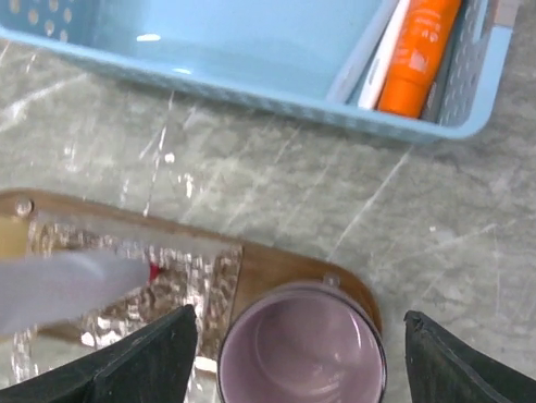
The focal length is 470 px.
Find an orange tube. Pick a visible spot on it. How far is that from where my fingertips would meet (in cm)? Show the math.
Where the fingertips would meet: pixel (296, 318), depth ≈ 14.9 cm
Orange tube: pixel (423, 29), depth ≈ 30.9 cm
Forward = object depth - fingertip depth = 30.9 - 14.9 = 16.0 cm
Right of the fingertips ≈ 7.7 cm
Down from the fingertips ≈ -16.9 cm
Straight-line distance = √(forward² + right² + down²) = √(16.0² + 7.7² + (-16.9)²) = 24.5 cm
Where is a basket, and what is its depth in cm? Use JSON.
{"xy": [64, 26], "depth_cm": 32.2}
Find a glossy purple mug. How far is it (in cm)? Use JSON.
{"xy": [301, 364], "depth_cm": 32.5}
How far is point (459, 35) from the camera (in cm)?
32.7
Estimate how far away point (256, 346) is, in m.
0.311
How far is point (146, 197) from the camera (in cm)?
35.4
